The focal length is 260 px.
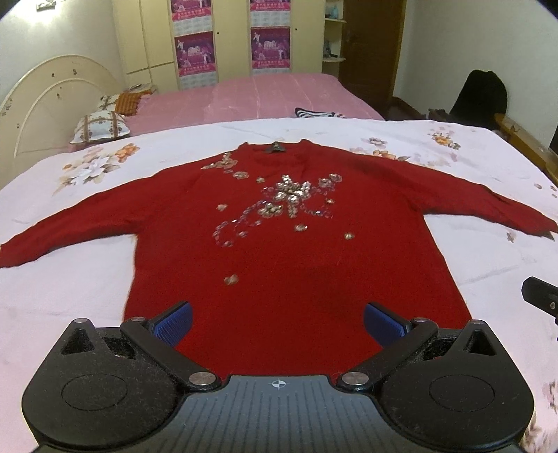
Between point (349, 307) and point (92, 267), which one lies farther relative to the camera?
point (92, 267)

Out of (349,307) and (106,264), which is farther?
(106,264)

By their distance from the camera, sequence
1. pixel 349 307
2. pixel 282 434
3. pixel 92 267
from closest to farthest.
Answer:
1. pixel 282 434
2. pixel 349 307
3. pixel 92 267

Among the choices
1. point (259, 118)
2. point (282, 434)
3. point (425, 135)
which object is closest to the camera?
point (282, 434)

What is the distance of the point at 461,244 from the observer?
0.33 meters

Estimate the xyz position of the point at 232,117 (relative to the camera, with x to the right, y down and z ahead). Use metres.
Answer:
(-0.228, -0.614, 1.173)

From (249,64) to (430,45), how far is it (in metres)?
2.11

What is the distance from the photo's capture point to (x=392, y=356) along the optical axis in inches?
2.75

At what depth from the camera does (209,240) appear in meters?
0.33

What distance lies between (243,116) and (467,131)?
39.14 inches

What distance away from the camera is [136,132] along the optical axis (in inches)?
50.58

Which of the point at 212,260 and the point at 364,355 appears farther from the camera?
the point at 212,260

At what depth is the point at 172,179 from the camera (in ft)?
1.41

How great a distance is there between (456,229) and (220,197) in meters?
0.39

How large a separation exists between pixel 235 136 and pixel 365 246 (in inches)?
15.72

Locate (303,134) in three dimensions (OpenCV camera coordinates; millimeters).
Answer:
(57, -243, 557)

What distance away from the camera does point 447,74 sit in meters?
1.92

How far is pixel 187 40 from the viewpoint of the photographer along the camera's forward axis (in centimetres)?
184.5

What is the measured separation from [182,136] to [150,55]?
2.30m

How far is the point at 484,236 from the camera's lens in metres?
0.34

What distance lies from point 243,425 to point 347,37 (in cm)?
343.0

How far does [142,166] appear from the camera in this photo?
0.49 meters

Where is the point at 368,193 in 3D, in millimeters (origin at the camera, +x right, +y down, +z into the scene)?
(146, -77, 397)
